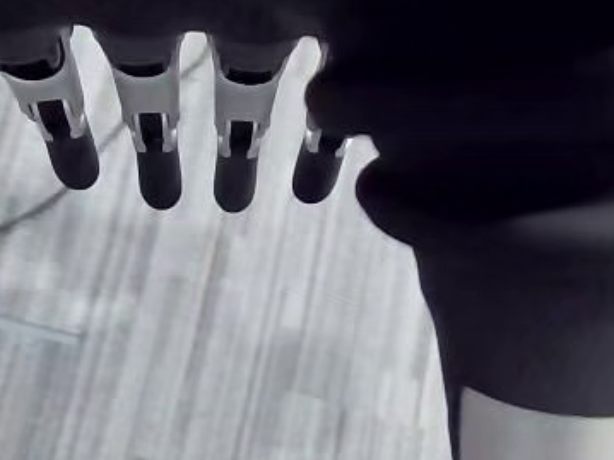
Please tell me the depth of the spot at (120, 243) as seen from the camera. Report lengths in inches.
25

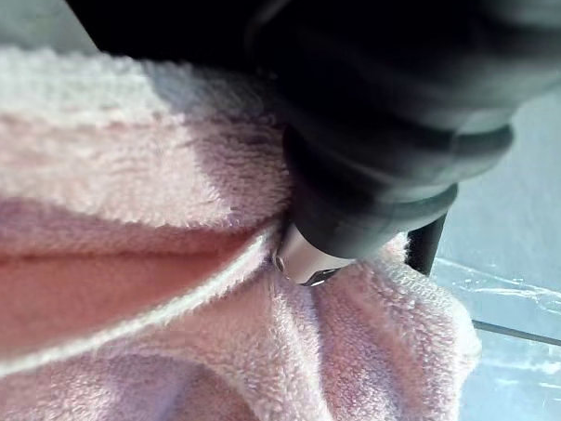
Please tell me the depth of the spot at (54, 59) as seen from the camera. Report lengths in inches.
3

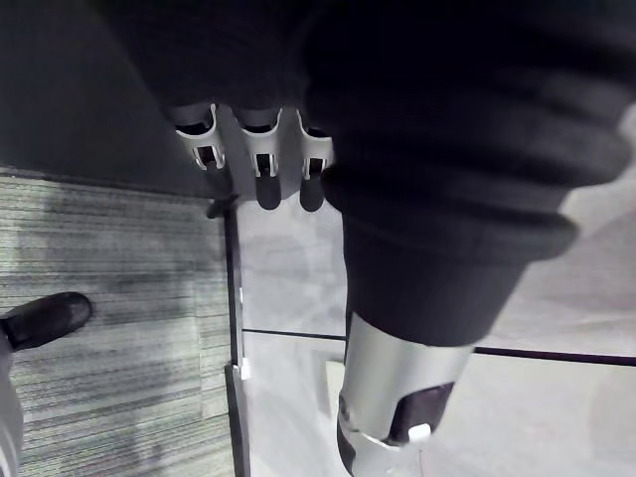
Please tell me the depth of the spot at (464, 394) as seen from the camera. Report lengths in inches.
10

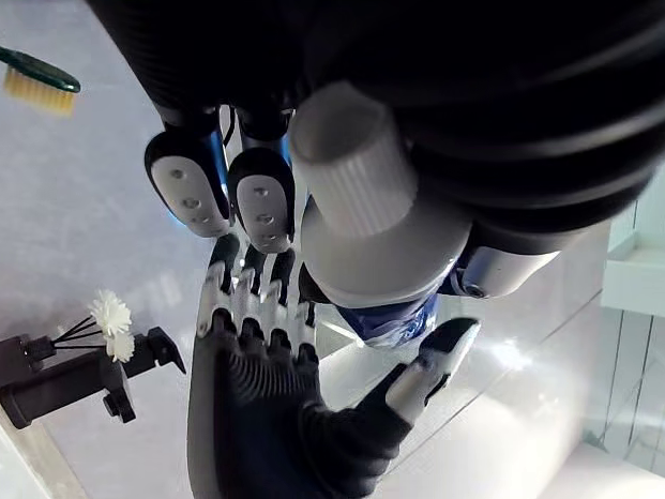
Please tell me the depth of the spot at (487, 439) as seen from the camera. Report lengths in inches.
42

